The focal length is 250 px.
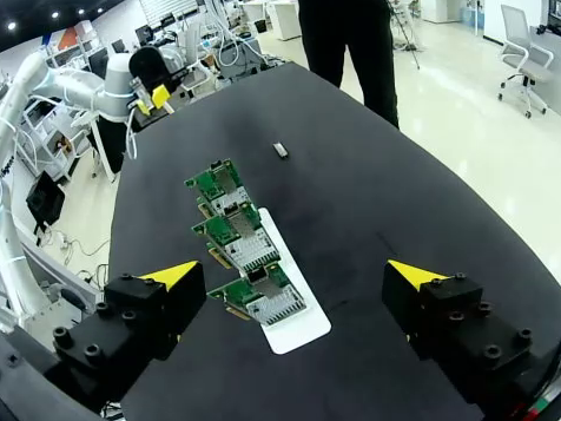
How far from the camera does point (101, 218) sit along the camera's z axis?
194.8 cm

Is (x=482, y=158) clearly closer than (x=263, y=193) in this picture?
No

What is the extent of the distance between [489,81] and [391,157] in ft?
8.115

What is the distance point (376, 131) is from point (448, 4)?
189.69 inches

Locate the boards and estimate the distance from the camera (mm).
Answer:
[236, 228], 253 mm

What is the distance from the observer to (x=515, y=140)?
1.136m

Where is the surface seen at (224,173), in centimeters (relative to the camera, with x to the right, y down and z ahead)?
(-6.7, -4.2, 29.0)

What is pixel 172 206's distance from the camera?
50.1 centimetres

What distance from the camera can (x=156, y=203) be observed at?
52.5 cm

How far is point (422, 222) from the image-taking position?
32.1 cm

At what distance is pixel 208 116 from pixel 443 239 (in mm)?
682

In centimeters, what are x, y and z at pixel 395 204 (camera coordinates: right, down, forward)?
(17.5, -0.6, 35.3)

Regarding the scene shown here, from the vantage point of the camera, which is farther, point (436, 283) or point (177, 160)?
point (177, 160)

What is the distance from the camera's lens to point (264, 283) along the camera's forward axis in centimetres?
19.6

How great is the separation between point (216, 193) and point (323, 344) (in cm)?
23.0

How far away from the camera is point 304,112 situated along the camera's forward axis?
1.850 ft

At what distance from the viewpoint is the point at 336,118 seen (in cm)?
51.9
